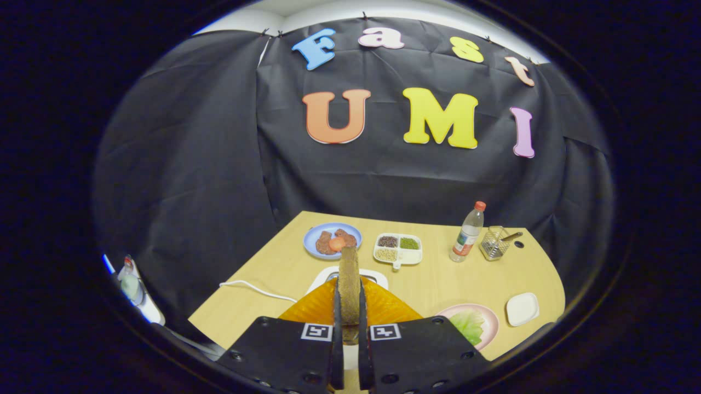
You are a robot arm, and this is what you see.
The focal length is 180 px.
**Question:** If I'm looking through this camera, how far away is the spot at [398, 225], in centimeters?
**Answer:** 72.9 centimeters.

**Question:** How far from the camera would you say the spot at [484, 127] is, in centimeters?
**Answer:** 60.2 centimeters.

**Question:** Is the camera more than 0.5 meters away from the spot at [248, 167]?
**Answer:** Yes.

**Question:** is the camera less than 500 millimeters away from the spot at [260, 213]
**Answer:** No.

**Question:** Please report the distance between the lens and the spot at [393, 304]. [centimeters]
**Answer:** 9.2 centimeters.

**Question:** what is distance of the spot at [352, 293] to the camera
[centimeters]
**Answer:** 10.7 centimeters.

